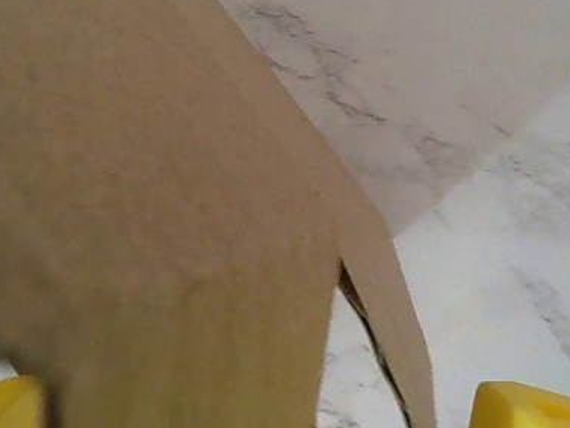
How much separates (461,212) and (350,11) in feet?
0.35

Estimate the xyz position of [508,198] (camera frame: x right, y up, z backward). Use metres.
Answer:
(0.096, 0.007, -0.260)

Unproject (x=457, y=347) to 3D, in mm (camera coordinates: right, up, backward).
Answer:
(74, -57, -263)

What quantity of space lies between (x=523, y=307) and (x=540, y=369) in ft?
0.09

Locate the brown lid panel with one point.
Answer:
(79, 161)

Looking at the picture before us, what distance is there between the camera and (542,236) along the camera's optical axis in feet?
0.84

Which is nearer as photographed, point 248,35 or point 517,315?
point 517,315

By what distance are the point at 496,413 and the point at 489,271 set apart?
0.602 feet

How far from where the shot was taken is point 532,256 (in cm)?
25.7

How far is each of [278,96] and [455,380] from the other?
149 millimetres

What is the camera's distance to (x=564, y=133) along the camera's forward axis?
25.5 centimetres

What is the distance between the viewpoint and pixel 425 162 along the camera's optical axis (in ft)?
0.88

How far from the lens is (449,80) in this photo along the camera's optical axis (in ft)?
0.87

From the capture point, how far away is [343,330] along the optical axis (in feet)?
0.90

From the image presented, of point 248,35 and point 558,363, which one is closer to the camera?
point 558,363

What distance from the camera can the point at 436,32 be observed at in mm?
267

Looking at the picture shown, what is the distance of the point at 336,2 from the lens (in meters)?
0.28
